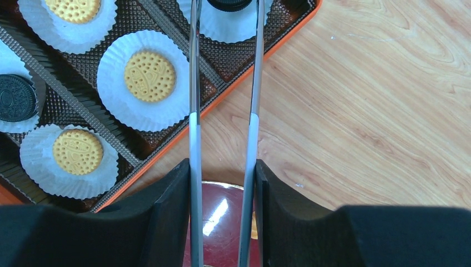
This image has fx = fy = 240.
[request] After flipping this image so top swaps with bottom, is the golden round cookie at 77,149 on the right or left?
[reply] left
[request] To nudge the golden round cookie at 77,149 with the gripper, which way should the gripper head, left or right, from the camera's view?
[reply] left
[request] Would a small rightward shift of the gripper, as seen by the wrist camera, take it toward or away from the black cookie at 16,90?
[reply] away from
